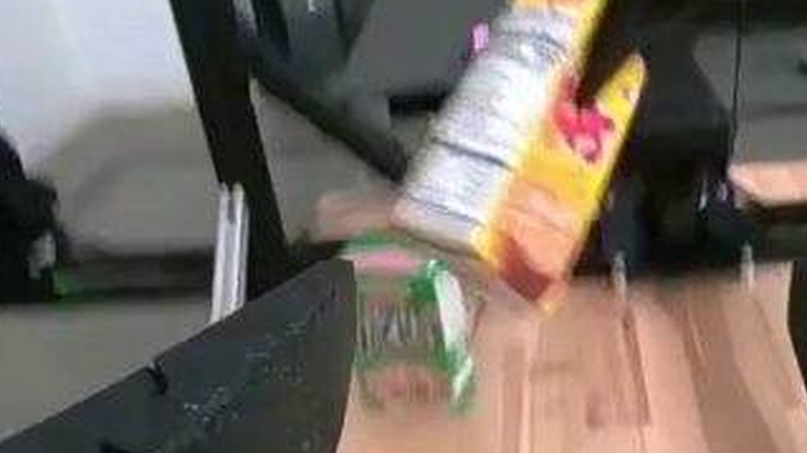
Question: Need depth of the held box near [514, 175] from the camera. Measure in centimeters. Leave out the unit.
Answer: 30.4

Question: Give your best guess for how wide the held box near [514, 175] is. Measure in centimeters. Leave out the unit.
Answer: 7.2

